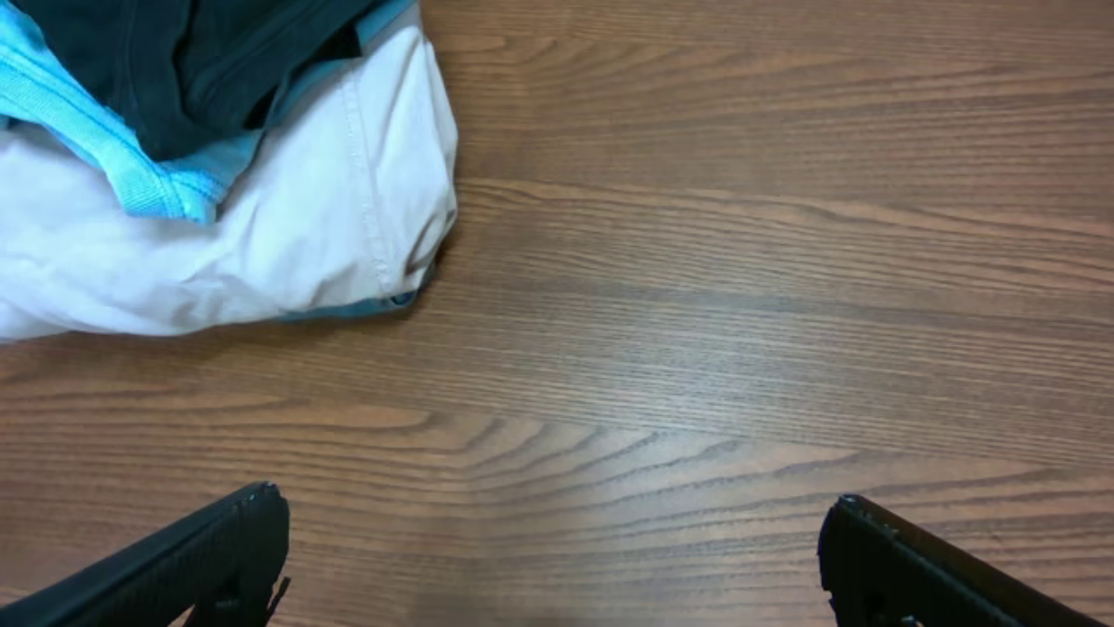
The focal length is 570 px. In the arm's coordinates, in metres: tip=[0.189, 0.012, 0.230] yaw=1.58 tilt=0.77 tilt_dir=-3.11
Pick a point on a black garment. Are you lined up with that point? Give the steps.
Black garment: pixel (183, 61)
Spot straight below the gripper: (563, 504)
Error right in the image ~ -0.161 m
Error up in the image ~ 0.174 m
Image right, in the arm's axes = (cos(yaw), sin(yaw)) = (cos(1.58), sin(1.58)) = (-0.009, 1.000)
Image up, in the arm's axes = (-sin(yaw), cos(yaw)) = (-1.000, -0.009)
Move = error right * image right + error up * image up = -0.161 * (-0.009, 1.000) + 0.174 * (-1.000, -0.009) = (-0.173, -0.163) m
New position = tip + move = (0.189, 0.012) + (-0.173, -0.163) = (0.016, -0.151) m
Length of the move = sqrt((-0.173)**2 + (-0.163)**2) = 0.238 m
Lined up (within 0.02 m)? 0.238 >= 0.02, so no
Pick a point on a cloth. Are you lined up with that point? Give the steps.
Cloth: pixel (322, 241)
Spot straight below the gripper: (563, 504)
Error right in the image ~ -0.124 m
Error up in the image ~ 0.126 m
Image right, in the arm's axes = (cos(yaw), sin(yaw)) = (cos(1.58), sin(1.58)) = (-0.009, 1.000)
Image up, in the arm's axes = (-sin(yaw), cos(yaw)) = (-1.000, -0.009)
Move = error right * image right + error up * image up = -0.124 * (-0.009, 1.000) + 0.126 * (-1.000, -0.009) = (-0.125, -0.125) m
New position = tip + move = (0.189, 0.012) + (-0.125, -0.125) = (0.064, -0.113) m
Length of the move = sqrt((-0.125)**2 + (-0.125)**2) = 0.177 m
Lined up (within 0.02 m)? 0.177 >= 0.02, so no
